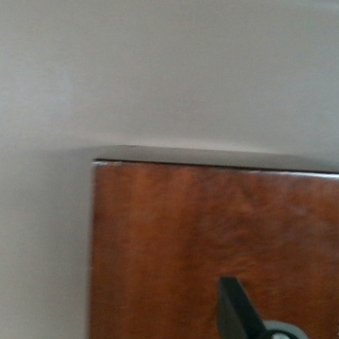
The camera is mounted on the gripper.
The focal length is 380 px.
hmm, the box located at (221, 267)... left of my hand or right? right
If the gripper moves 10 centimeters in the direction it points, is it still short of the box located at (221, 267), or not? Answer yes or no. yes
